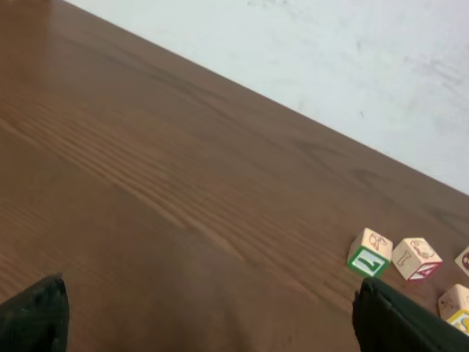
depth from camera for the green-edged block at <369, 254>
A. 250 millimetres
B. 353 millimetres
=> B. 353 millimetres
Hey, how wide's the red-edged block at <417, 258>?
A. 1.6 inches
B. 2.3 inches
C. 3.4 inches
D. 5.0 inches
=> A. 1.6 inches
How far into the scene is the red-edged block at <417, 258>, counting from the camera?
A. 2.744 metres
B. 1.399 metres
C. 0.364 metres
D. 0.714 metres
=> C. 0.364 metres
